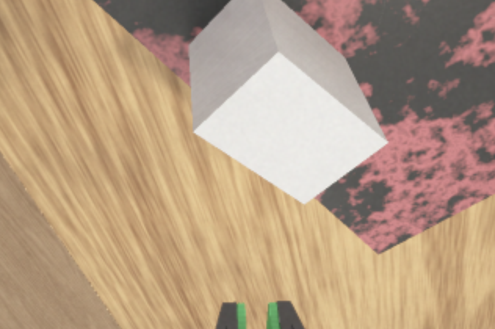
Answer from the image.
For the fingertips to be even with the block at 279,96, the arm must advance 8.9cm.
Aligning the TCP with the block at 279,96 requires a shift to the right.
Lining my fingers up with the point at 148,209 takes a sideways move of 4.9cm left.
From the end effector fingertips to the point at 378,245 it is 26.1cm.
